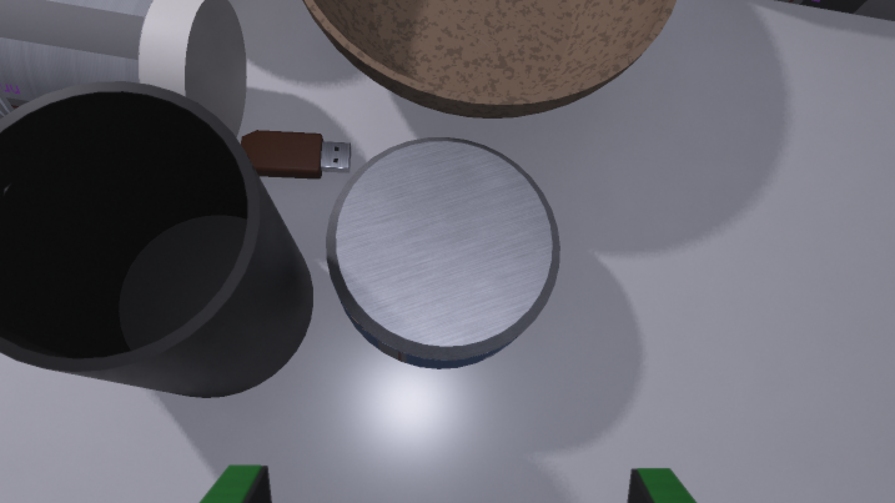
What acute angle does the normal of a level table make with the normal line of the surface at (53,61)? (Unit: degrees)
36 degrees
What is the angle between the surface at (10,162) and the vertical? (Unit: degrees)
0 degrees
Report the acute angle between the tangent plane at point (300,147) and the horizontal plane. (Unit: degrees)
0 degrees
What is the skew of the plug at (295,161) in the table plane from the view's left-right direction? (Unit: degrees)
1 degree
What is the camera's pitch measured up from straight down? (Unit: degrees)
19 degrees
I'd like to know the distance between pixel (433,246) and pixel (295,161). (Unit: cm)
8 cm
